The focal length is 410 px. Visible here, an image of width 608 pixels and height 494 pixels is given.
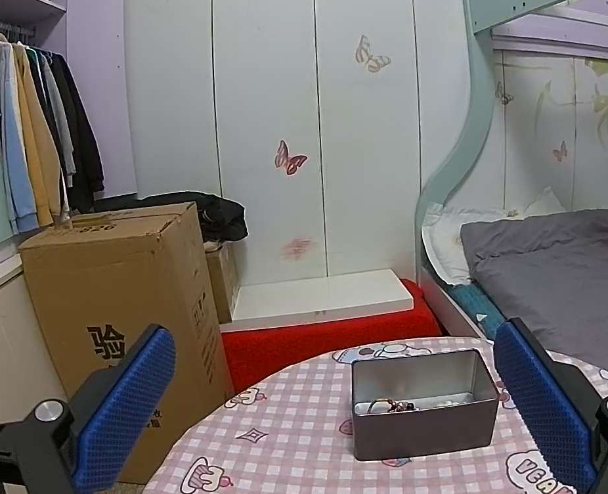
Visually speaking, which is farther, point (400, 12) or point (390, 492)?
point (400, 12)

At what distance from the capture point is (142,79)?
1386 millimetres

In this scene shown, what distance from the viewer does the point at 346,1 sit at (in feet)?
4.390

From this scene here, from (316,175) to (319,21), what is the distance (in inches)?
23.48

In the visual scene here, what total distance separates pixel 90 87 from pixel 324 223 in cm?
106.8

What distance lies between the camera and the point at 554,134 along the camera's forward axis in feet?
4.959

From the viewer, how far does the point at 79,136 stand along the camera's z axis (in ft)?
4.050

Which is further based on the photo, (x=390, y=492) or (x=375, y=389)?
(x=375, y=389)

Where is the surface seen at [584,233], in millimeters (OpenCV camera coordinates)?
(1033, -29, 1249)

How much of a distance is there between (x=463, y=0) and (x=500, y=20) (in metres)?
0.311

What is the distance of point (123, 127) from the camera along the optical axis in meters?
1.384

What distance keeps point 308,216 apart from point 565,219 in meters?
1.010

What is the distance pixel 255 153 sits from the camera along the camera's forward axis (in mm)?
1504

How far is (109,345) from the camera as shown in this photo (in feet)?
3.053

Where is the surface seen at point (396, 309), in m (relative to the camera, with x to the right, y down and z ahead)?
(0.315, 0.219, 1.371)

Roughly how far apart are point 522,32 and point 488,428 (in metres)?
1.626

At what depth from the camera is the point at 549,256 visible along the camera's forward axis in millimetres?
1200

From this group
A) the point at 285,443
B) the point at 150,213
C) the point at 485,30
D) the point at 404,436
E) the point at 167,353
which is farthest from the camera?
the point at 485,30

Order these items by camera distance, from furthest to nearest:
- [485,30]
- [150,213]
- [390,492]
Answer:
[485,30] → [150,213] → [390,492]

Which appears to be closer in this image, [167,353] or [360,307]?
[167,353]

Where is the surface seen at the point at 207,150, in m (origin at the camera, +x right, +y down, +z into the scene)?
(-0.369, -0.360, 1.488)

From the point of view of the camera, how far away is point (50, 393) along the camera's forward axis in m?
0.926

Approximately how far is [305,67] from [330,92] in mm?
137
